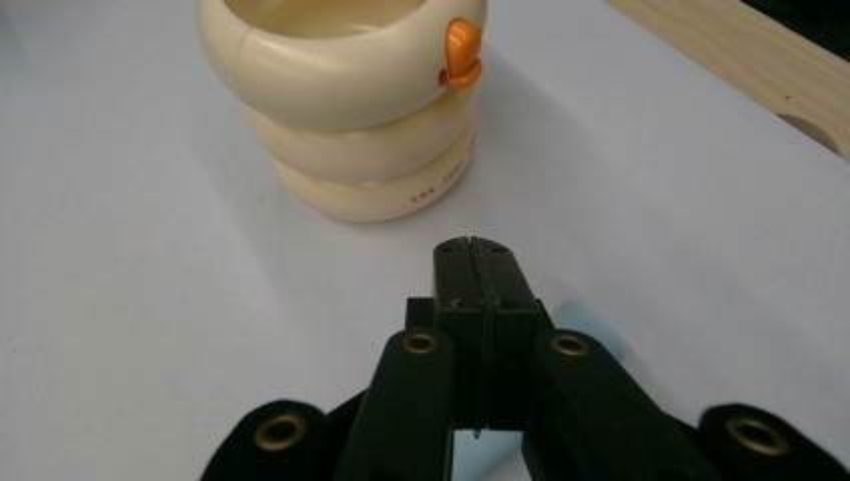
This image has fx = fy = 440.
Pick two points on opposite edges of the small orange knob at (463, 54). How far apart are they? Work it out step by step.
Actual size ≈ 1.1 cm
Endpoints: (446, 54), (478, 54)
Size in pixels = 478 − 446 = 32 px
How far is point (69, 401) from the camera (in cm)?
18.2
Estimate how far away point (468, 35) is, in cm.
13.6
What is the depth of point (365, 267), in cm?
20.1
